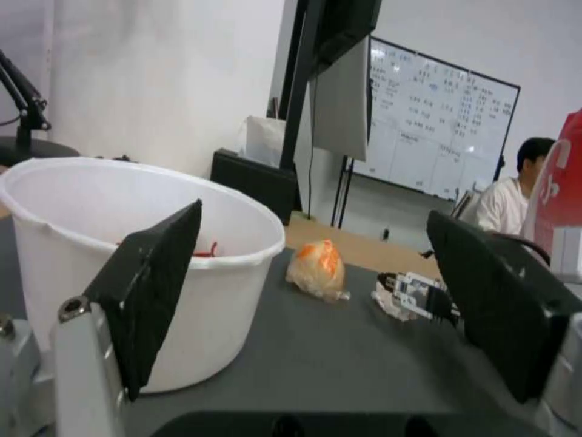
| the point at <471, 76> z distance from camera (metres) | 2.88 |
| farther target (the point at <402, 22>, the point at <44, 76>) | point at <402, 22> |
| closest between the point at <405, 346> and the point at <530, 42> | point at <405, 346> |
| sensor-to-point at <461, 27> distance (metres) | 2.81 |
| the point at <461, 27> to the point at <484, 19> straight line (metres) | 0.22 |
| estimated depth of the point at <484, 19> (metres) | 2.80 |
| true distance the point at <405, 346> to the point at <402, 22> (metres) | 3.01 |
